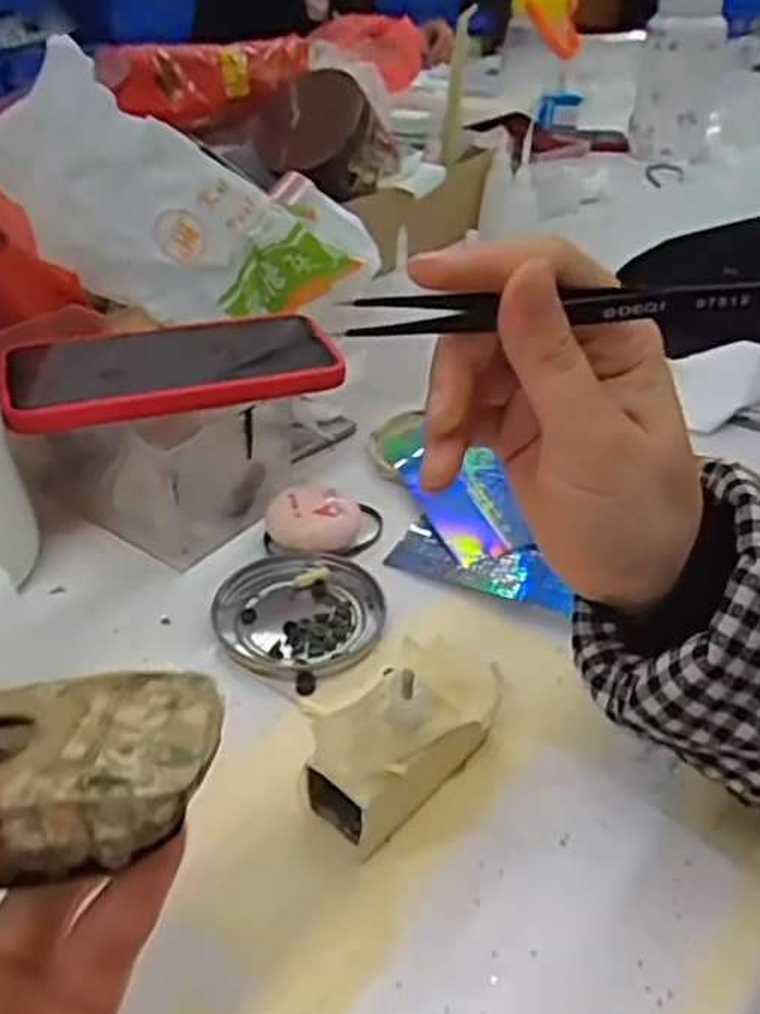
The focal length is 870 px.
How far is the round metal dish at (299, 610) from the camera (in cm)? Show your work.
Endpoints: (210, 616), (386, 616)
Actual size ~ 8.4 cm
Size in pixels = 386 - 210 = 176 px
Distance = focal length * actual size / size in pixels = 870 * 8.4 / 176 = 41.5 cm
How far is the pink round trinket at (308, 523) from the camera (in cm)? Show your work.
Endpoints: (264, 518), (363, 518)
Actual size ~ 5.2 cm
Size in pixels = 363 - 264 = 99 px
Distance = focal length * actual size / size in pixels = 870 * 5.2 / 99 = 45.7 cm
